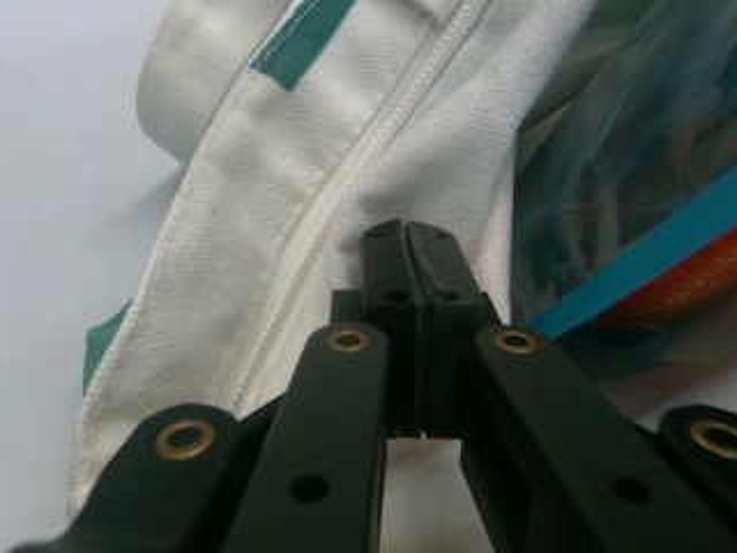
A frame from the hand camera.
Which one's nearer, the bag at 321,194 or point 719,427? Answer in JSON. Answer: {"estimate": "point 719,427"}
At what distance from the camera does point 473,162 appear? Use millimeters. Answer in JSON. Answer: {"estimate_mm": 112}
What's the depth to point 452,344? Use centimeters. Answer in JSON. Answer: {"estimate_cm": 8.4}
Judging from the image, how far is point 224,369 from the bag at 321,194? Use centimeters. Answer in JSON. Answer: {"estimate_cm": 4.7}
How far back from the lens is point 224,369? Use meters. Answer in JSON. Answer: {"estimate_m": 0.118}
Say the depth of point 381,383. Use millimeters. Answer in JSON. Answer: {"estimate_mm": 68}
